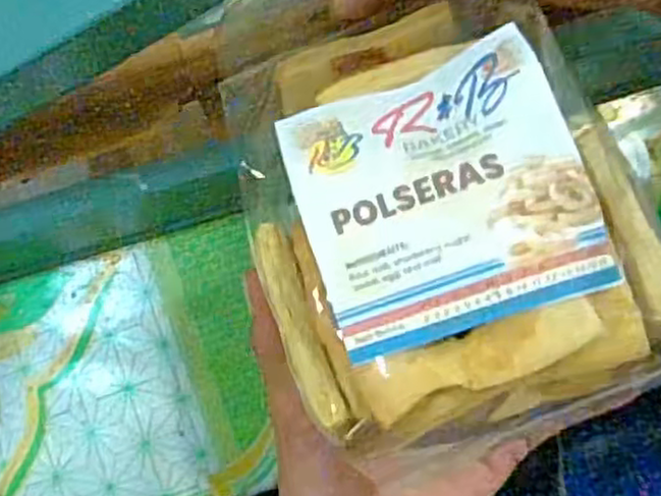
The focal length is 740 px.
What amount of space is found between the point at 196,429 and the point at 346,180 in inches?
7.18

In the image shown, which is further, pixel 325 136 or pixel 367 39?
pixel 367 39

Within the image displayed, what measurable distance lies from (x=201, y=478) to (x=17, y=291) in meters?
0.120

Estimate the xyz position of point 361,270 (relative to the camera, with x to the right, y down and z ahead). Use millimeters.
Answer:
(7, 5, 183)

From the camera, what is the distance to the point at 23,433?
1.078ft

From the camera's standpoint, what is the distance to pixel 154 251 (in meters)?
0.330

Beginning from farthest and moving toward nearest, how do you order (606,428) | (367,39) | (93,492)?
(606,428)
(93,492)
(367,39)

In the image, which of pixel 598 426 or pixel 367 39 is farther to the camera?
pixel 598 426

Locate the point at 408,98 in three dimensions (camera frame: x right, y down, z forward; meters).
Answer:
(0.020, -0.040, 0.199)

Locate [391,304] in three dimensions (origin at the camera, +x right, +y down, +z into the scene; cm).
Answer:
(1.4, 1.3, 18.1)

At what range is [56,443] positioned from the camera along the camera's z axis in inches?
12.89

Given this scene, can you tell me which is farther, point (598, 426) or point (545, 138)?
point (598, 426)

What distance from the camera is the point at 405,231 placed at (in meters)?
0.182

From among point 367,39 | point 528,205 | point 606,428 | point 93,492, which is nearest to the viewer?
point 528,205

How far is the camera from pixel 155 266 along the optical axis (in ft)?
1.082

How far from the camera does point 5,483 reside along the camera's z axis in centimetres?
32.7

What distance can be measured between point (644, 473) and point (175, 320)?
0.258 m

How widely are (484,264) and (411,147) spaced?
3.5 centimetres

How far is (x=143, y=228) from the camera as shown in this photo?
314mm

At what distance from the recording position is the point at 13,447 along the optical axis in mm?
328

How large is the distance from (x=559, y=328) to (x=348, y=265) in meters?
0.050

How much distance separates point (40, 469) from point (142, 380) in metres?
0.061

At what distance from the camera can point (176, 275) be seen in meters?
0.329
